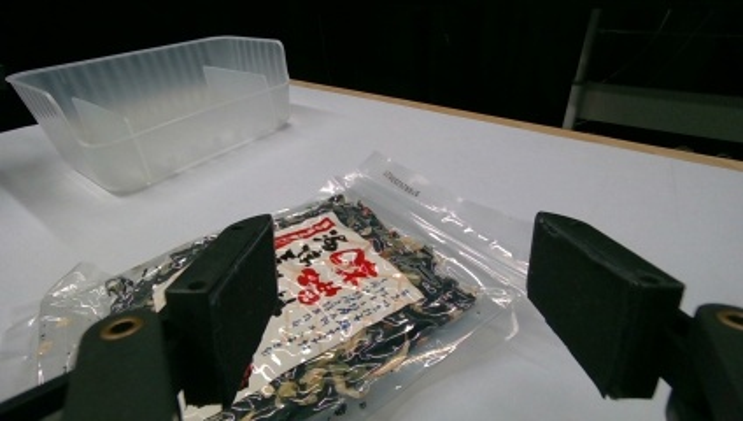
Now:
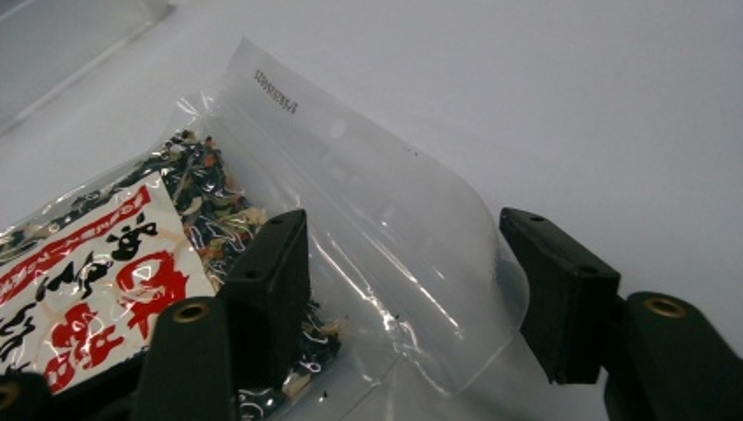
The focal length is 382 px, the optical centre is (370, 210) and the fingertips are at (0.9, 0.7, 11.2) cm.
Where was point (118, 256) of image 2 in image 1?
[326, 248]
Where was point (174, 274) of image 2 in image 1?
[365, 261]
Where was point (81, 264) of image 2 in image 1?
[299, 249]
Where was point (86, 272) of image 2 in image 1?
[306, 254]
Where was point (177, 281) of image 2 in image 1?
[368, 264]
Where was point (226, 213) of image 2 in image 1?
[389, 237]
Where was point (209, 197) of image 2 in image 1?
[374, 228]
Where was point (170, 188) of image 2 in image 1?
[342, 221]
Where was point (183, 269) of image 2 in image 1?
[370, 259]
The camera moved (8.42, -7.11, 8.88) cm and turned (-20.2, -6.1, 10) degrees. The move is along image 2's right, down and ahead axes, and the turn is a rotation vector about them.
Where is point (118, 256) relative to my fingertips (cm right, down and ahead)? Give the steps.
Match in image 1: (326, 248)
Lens distortion: small
With the camera's turn undone = (326, 248) rotated by (20.2, 6.1, -10) degrees = (362, 116)
Shift in x = 362 - 118 = 244 px
Pixels from centre = 362 - 370 = -8 px
Depth = (focal length × move right - pixels from centre × move ahead) / shift = (382 × 8.42 - (-8) × 8.88) / 244 = (3216.44 - (-71.04)) / 244 = 3287.48 / 244 = 13.5 cm
Right of the camera = (x - centre x) × depth / focal length = (118 - 370) × 13.5 / 382 = -8.9 cm
Down from the camera = (y - centre y) × depth / focal length = (256 - 210) × 13.5 / 382 = 1.6 cm
From the fingertips = (right, down, depth) - fingertips = (-8.9, 1.6, 13.5) - (0.9, 0.7, 11.2) = (-9.8, 0.9, 2.3) cm
Would closing now pinch that exact spot? no
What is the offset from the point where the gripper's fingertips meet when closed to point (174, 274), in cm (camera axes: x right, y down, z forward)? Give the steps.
Match in image 1: (365, 261)
Lens distortion: small
With the camera's turn undone = (365, 261) rotated by (20.2, 6.1, -10) degrees = (403, 122)
Shift in x = 403 - 174 = 229 px
Pixels from centre = 403 - 370 = 33 px
Depth = (focal length × move right - pixels from centre × move ahead) / shift = (382 × 8.42 - 33 × 8.88) / 229 = (3216.44 - 293.04) / 229 = 2923.4 / 229 = 12.8 cm
Right of the camera = (x - centre x) × depth / focal length = (174 - 370) × 12.8 / 382 = -6.6 cm
Down from the camera = (y - centre y) × depth / focal length = (274 - 210) × 12.8 / 382 = 2.1 cm
From the fingertips = (right, down, depth) - fingertips = (-6.6, 2.1, 12.8) - (0.9, 0.7, 11.2) = (-7.5, 1.4, 1.6) cm
Would closing now pinch that exact spot? no
